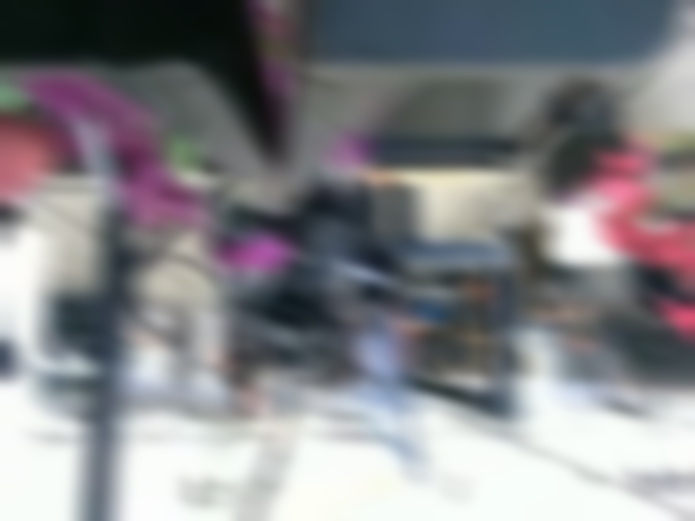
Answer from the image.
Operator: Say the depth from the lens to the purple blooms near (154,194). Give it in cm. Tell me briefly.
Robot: About 19.3 centimetres from the camera.
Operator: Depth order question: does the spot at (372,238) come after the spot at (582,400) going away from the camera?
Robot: Nope.
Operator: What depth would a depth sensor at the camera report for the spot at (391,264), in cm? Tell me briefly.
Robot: Roughly 48.1 centimetres from the viewpoint.
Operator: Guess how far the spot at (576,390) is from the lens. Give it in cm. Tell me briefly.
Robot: It's roughly 486.9 centimetres from the lens.
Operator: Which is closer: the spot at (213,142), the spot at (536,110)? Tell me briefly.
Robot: Going with the spot at (213,142).
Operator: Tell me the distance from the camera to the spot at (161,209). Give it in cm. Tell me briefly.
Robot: Maybe 19.9 centimetres.
